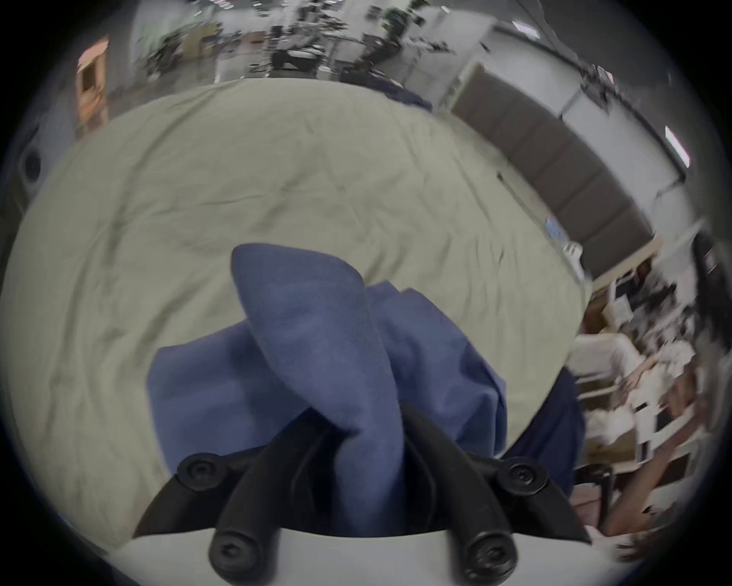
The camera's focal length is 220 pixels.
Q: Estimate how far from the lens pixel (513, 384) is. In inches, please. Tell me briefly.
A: Roughly 8.1 inches.
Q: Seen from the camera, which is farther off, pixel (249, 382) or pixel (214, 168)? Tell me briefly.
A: Pixel (214, 168), I'd say.
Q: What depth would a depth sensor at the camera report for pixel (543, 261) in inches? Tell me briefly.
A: Approximately 14.7 inches.
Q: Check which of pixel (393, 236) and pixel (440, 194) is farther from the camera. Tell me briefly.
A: Farther: pixel (440, 194)
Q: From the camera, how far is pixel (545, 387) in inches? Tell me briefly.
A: Close to 8.8 inches.
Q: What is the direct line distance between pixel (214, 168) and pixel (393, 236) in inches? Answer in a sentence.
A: They're about 10.1 inches apart.
